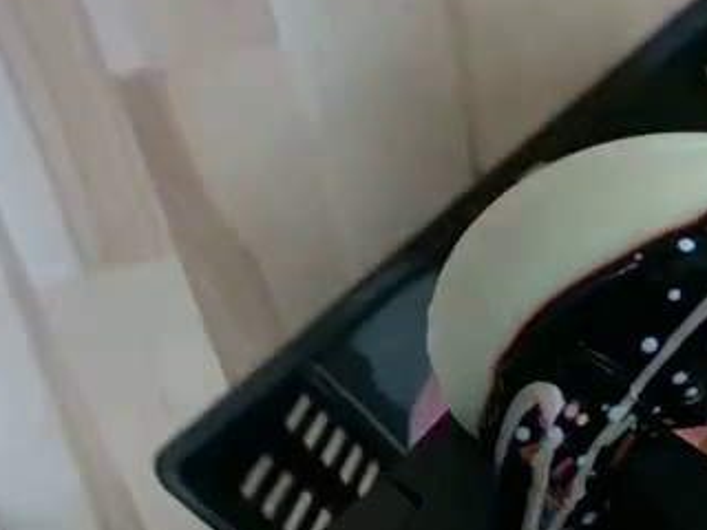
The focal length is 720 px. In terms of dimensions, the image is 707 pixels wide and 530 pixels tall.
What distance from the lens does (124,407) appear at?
22.5 cm

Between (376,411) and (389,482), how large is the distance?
83 millimetres

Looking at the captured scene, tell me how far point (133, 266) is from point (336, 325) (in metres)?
0.083

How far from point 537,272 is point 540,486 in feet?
0.081

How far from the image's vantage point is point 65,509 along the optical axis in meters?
0.243

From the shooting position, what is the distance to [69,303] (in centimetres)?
21.7

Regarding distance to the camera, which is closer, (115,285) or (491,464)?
(491,464)

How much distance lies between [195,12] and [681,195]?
0.141 m

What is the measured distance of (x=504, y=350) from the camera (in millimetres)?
77

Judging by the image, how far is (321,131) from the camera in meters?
0.184

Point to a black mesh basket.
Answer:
(290, 464)

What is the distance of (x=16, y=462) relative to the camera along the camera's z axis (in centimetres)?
24.0

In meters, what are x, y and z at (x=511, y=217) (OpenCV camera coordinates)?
(0.019, -0.006, 0.083)

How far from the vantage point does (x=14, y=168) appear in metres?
0.206

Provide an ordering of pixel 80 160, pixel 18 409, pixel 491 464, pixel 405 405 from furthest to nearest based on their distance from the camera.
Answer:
pixel 18 409
pixel 80 160
pixel 405 405
pixel 491 464

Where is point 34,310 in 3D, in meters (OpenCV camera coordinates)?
(-0.088, 0.013, 0.220)

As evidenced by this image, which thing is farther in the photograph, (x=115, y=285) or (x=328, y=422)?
(x=115, y=285)

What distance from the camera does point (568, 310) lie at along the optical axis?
72 mm
